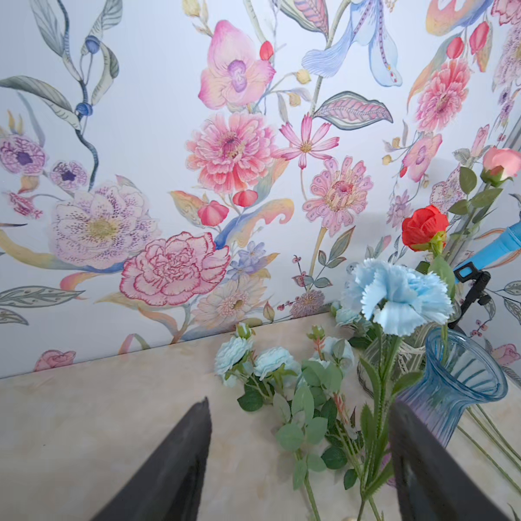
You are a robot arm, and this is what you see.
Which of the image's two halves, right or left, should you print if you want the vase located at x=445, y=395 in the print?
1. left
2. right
2.
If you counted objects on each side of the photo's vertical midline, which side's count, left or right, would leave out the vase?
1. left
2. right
1.
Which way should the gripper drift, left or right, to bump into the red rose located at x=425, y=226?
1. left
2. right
2.
